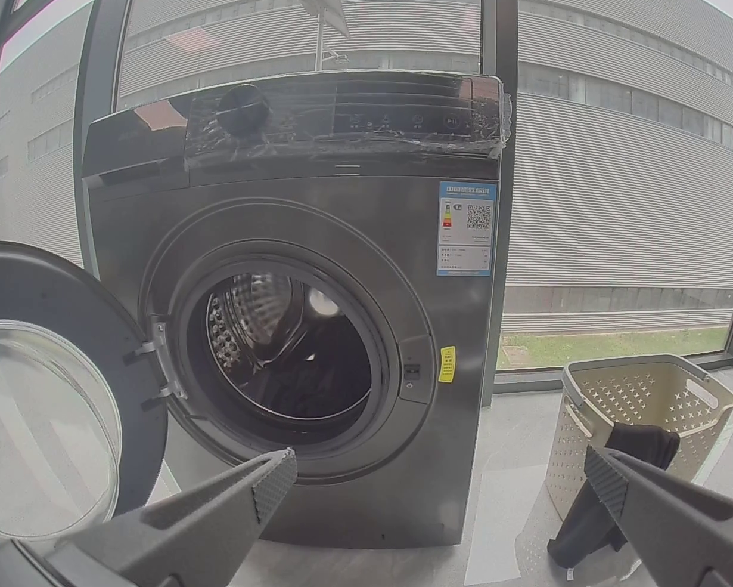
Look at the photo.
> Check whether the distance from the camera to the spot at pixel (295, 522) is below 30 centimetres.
no
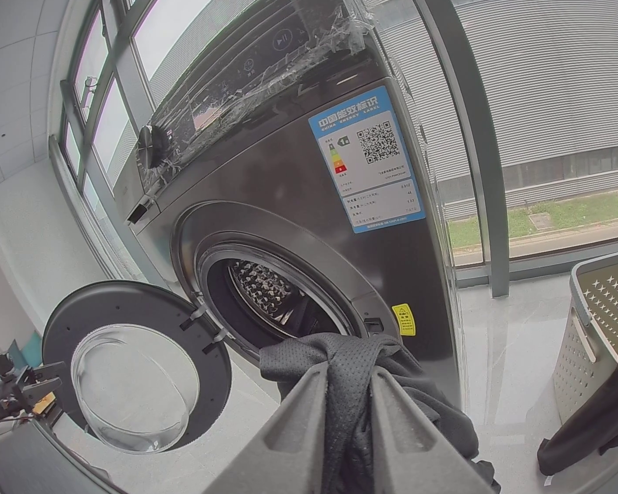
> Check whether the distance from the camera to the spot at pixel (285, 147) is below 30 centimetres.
yes
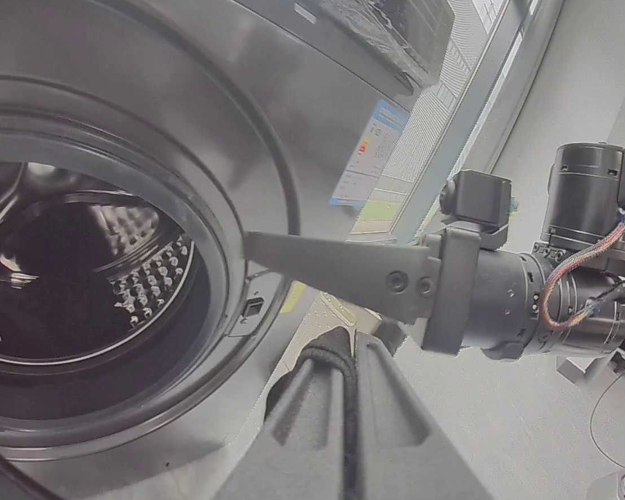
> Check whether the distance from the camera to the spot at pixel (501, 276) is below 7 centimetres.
no
